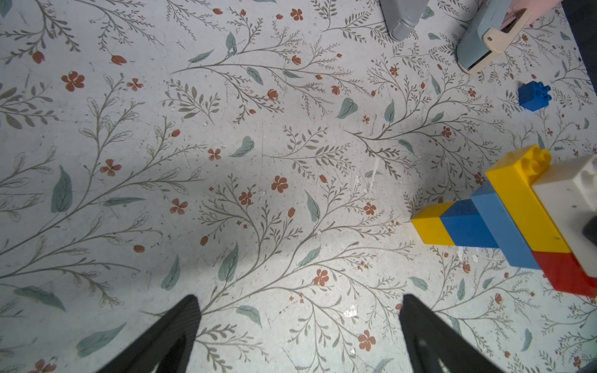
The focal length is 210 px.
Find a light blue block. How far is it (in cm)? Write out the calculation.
Position in the image: (504, 223)
Opposite edges: (493, 237), (514, 224)
Size in pixels = √((514 − 493)² + (237 − 224)²) = 25 px
Real size ≈ 1.8 cm
Depth = focal length × real size / size in pixels = 210 × 1.8 / 25 = 15.1 cm
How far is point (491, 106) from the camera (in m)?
0.323
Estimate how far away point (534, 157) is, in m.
0.142
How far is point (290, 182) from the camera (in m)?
0.216
